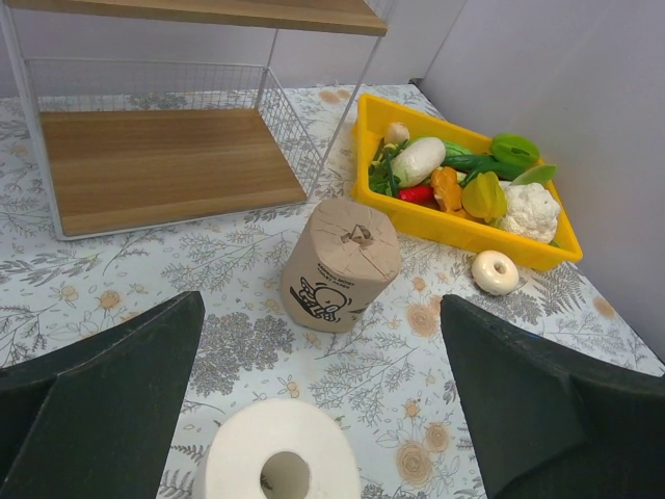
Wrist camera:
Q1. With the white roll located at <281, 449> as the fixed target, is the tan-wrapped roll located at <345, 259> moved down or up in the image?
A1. Down.

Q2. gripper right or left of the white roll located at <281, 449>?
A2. Right.

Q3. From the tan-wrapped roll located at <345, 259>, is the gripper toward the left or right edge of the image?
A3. Left.

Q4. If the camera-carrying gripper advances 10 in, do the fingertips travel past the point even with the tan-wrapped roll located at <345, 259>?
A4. Yes.

